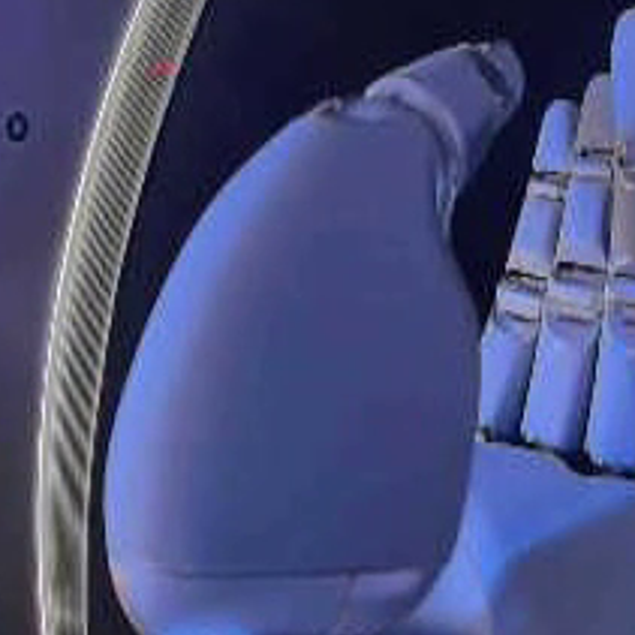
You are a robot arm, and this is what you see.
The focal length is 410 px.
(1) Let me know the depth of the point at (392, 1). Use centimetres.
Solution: 81.0 cm
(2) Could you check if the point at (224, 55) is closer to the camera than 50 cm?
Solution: no
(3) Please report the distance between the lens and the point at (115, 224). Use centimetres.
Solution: 137.8 cm
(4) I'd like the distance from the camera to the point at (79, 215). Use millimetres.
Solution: 1308 mm
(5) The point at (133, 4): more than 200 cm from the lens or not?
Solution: no
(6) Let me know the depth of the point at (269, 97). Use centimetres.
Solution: 104.0 cm
